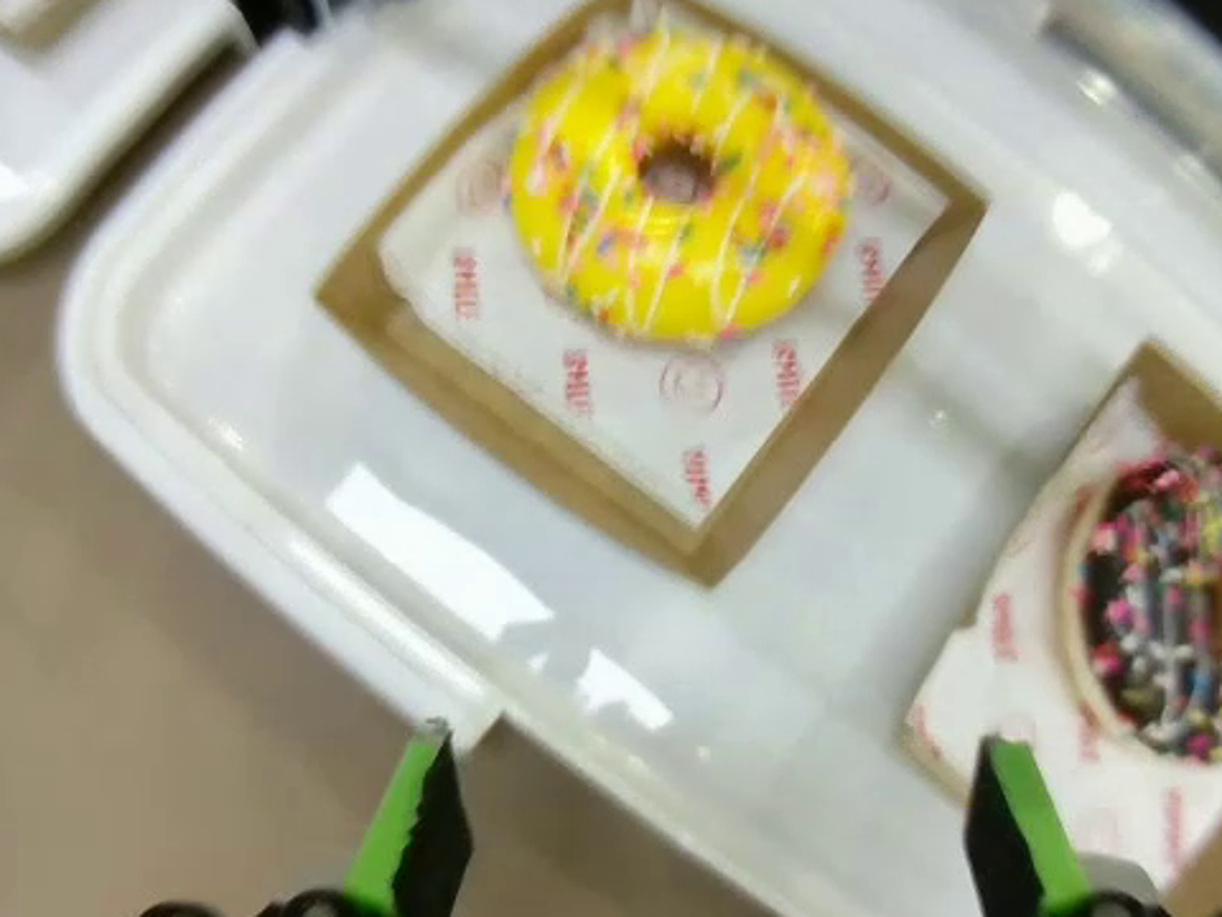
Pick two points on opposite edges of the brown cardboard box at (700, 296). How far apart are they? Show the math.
Actual span ≈ 13.6 cm
Edges: (464, 119), (853, 411)
Span in the image = √((853 − 464)² + (411 − 119)²) = 486 px
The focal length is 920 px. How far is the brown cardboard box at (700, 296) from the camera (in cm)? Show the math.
Distance = focal length × actual span / span in the image = 920 × 13.6 / 486 = 25.7 cm
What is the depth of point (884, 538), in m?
0.252
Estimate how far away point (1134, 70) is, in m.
0.275
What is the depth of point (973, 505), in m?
0.255
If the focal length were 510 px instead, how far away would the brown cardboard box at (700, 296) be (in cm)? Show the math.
Distance = focal length × actual span / span in the image = 510 × 13.6 / 486 = 14.3 cm
